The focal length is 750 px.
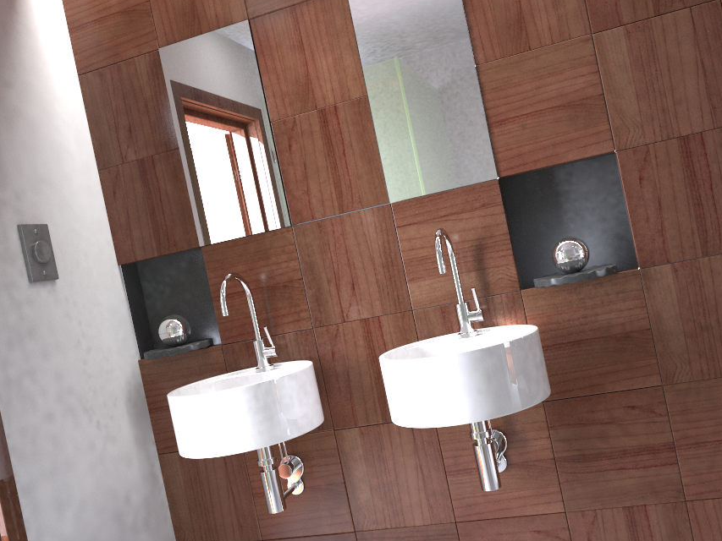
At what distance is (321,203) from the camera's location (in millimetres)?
2242

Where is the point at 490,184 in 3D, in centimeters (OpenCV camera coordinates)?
(36, -24, 209)

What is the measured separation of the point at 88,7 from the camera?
95.8 inches

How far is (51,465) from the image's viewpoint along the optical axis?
79.5 inches

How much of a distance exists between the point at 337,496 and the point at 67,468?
2.57 feet

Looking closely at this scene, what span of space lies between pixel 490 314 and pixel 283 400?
628mm

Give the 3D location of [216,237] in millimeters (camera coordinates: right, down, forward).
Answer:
(-452, -102, 2350)

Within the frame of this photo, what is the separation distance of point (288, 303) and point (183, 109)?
69cm

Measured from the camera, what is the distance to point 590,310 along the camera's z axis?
2.04 metres

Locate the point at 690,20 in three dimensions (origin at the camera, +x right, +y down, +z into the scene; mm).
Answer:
(841, -639, 1916)

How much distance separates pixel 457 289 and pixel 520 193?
36 centimetres

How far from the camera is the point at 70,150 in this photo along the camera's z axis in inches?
92.7

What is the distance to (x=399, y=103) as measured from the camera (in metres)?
2.15

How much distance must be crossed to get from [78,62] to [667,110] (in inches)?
71.3

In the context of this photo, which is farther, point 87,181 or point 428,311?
point 87,181

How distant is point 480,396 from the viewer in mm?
1733

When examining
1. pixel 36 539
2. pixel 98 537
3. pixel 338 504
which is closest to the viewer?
pixel 36 539

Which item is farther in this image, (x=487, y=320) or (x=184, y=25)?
(x=184, y=25)

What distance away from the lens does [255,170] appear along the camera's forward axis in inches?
90.4

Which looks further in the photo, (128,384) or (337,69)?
(128,384)

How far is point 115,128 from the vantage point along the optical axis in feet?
7.99

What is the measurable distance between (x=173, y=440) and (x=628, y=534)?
4.63 feet

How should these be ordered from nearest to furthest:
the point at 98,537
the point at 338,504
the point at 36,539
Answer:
the point at 36,539, the point at 98,537, the point at 338,504
